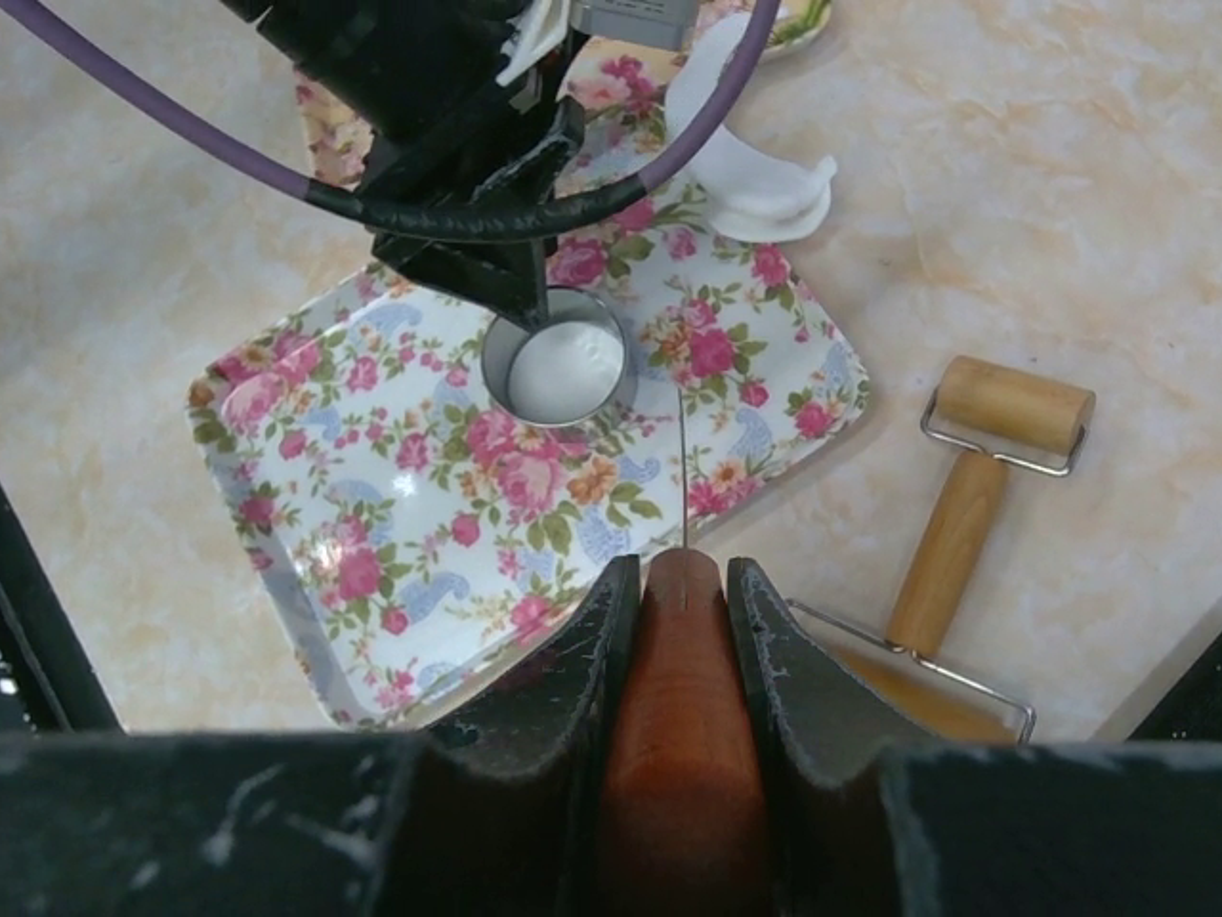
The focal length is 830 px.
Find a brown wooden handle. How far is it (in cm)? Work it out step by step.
Pixel: (972, 491)
Opposite edges: (909, 646), (987, 456)
Span in pixels = sqrt((987 - 909)^2 + (646 - 456)^2) = 205 px
Physical span: about 8.8 cm
Depth = focal length * physical span / span in pixels = 830 * 8.8 / 205 = 35.6 cm
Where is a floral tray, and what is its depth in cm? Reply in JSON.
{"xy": [434, 520], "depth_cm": 40.3}
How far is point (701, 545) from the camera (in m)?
0.388
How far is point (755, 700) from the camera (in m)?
0.087
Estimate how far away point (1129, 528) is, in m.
0.371
